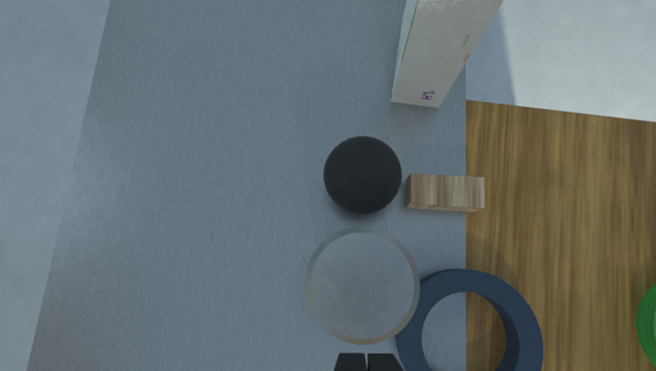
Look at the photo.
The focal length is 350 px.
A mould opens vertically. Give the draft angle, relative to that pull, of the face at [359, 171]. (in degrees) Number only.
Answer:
80
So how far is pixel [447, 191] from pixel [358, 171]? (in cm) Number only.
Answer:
9
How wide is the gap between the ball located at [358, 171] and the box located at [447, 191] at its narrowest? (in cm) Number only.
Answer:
1
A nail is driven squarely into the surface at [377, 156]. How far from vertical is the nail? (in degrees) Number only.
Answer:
23
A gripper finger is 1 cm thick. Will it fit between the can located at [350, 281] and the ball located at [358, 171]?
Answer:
yes
